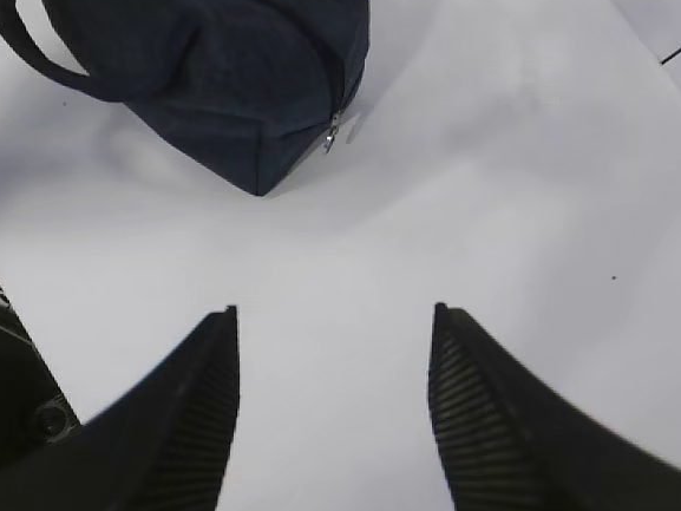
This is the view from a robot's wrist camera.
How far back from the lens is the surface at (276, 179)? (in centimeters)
Its depth is about 46.8 cm.

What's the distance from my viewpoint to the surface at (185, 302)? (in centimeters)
The surface at (185, 302) sits about 45.1 cm away.

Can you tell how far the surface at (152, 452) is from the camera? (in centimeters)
It's 7.2 cm away.

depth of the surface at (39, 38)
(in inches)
Depth: 18.5 in.

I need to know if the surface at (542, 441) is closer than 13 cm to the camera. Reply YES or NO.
YES.

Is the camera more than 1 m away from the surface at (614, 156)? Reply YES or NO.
NO.

